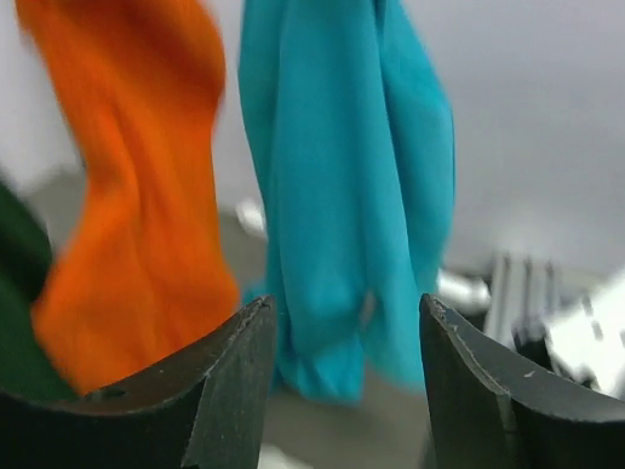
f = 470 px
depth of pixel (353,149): 26.6 centimeters.
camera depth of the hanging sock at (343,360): 46.3 centimeters.
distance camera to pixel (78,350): 15.3 centimeters.
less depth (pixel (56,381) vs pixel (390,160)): Pixel (56,381).
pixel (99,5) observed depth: 13.4 centimeters.
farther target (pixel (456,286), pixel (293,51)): Pixel (456,286).
